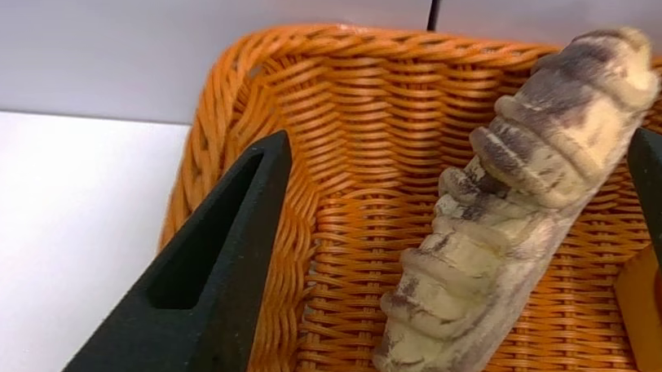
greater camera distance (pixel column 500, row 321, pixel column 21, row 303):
pixel column 21, row 303
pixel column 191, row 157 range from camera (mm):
223
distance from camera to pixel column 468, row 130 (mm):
255
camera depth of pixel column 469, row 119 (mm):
249
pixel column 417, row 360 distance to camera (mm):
198
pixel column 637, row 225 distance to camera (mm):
270
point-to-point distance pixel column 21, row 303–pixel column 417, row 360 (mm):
197
